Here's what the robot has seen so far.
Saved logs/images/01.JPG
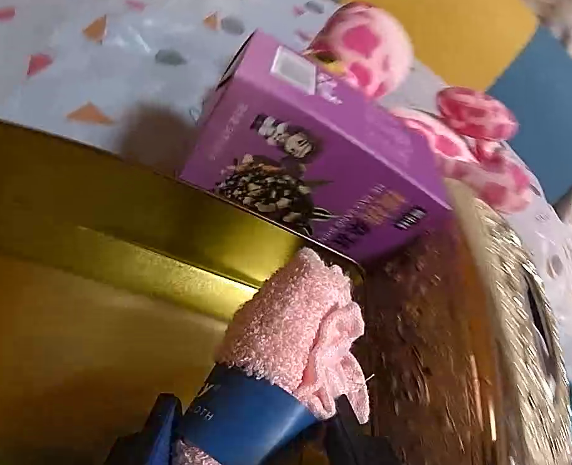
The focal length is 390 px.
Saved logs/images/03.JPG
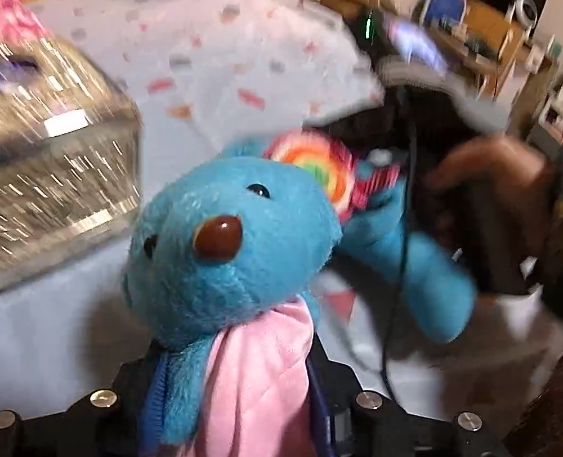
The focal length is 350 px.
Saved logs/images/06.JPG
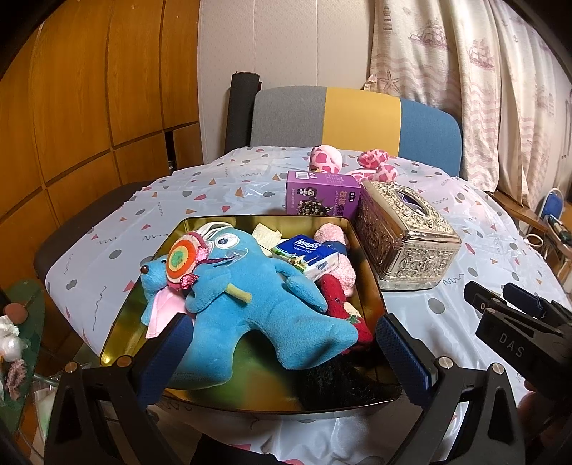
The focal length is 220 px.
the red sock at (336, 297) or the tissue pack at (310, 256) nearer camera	The red sock
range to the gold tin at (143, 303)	230 mm
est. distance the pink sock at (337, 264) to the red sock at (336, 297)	57 mm
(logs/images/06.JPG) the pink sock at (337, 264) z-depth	265 mm
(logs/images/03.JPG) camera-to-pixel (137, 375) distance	82 mm
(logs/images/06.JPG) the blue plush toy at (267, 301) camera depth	181 mm
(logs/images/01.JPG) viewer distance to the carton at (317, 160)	163 mm
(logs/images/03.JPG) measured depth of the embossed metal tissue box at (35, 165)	125 mm
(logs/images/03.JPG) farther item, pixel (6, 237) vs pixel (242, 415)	Pixel (6, 237)
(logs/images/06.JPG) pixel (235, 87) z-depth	998 mm
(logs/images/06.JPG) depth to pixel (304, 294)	187 mm
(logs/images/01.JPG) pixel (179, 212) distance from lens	171 mm
